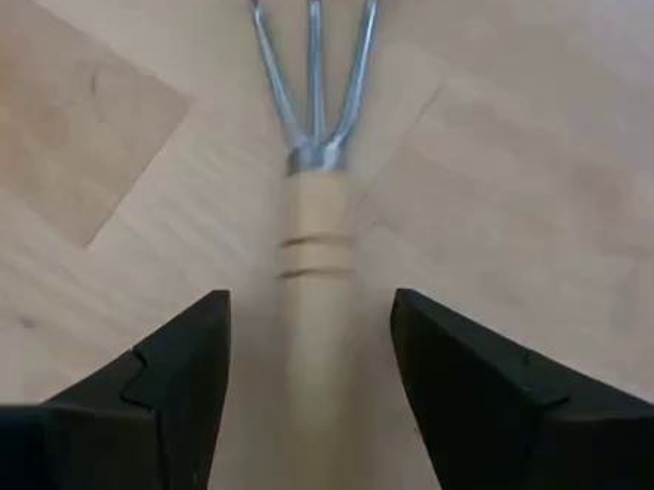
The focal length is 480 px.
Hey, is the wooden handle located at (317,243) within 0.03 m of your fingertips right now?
Yes.
